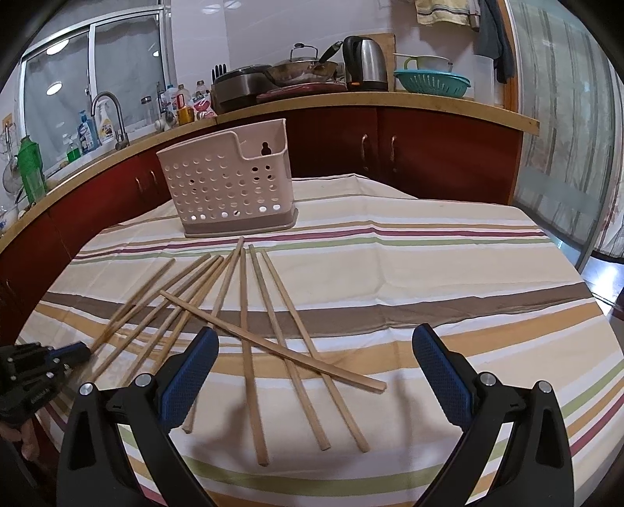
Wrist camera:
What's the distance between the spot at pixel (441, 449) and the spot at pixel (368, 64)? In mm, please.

880mm

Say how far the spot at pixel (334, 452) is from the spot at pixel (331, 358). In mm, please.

72mm

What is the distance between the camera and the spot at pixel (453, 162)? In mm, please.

472mm

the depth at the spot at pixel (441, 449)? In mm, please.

100mm

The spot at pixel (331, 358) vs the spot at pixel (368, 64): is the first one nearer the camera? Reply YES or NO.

YES

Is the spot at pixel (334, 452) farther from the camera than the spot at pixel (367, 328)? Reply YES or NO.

NO

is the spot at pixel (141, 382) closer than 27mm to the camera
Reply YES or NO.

NO

